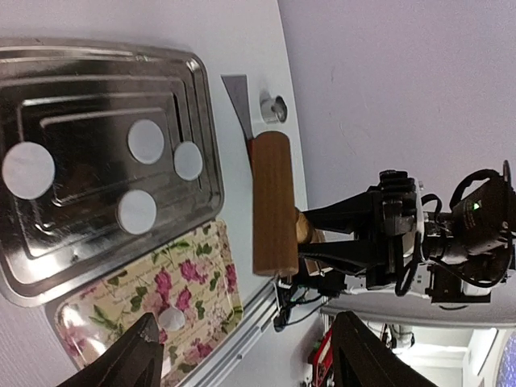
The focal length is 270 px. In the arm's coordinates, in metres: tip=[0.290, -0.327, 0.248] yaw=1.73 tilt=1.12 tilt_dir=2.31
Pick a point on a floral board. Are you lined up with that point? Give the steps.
Floral board: at (189, 276)
Where the gripper would land, going straight down: (43, 250)
Offset right in the picture ≈ 0.211 m
Offset up in the picture ≈ -0.057 m
Picture right, in the arm's axes = (cos(yaw), sin(yaw)) = (cos(1.73), sin(1.73)) = (-0.159, 0.987)
Picture up, in the arm's axes = (-sin(yaw), cos(yaw)) = (-0.987, -0.159)
Move = offset right * picture right + offset up * picture up = 0.211 * (-0.159, 0.987) + (-0.057) * (-0.987, -0.159) = (0.023, 0.217) m
Goal = tip + move = (0.290, -0.327) + (0.023, 0.217) = (0.313, -0.110) m
Length of the move = sqrt(0.023^2 + 0.217^2) = 0.218 m
Lined up (within 0.02 m)? 0.218 >= 0.02, so no
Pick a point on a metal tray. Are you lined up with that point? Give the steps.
Metal tray: at (74, 94)
Where the gripper would land, going straight down: (43, 250)
Offset right in the picture ≈ 0.022 m
Offset up in the picture ≈ 0.164 m
Picture right, in the arm's axes = (cos(yaw), sin(yaw)) = (cos(1.73), sin(1.73)) = (-0.159, 0.987)
Picture up, in the arm's axes = (-sin(yaw), cos(yaw)) = (-0.987, -0.159)
Move = offset right * picture right + offset up * picture up = 0.022 * (-0.159, 0.987) + 0.164 * (-0.987, -0.159) = (-0.165, -0.004) m
Goal = tip + move = (0.290, -0.327) + (-0.165, -0.004) = (0.125, -0.331) m
Length of the move = sqrt((-0.165)^2 + (-0.004)^2) = 0.165 m
Lined up (within 0.02 m)? 0.165 >= 0.02, so no
